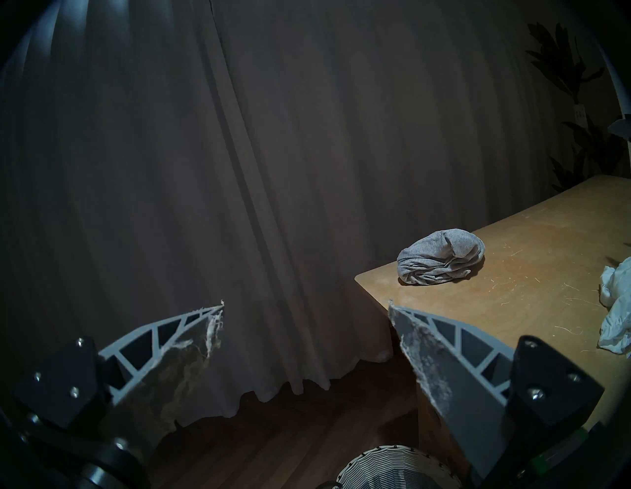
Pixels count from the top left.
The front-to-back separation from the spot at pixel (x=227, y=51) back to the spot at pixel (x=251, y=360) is 26.4 centimetres.
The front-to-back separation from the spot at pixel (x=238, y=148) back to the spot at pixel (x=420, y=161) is 21.3 centimetres.
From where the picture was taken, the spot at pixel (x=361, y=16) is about 89.1 centimetres away.
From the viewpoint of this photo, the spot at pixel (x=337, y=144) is 95.7 centimetres away.
